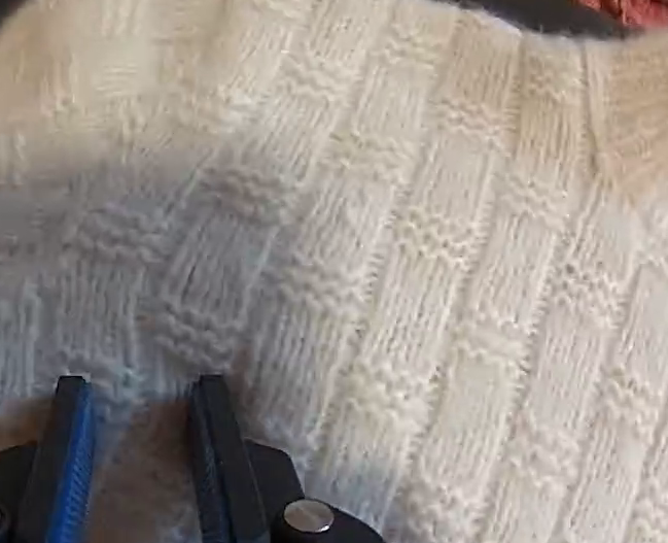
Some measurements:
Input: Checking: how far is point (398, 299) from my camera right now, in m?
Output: Around 0.133 m.
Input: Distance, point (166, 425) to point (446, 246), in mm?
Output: Around 70 mm.
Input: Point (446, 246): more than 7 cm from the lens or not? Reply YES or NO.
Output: YES.
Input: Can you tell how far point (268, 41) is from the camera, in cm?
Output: Around 14.3 cm.
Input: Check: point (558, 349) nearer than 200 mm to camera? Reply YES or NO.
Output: YES.
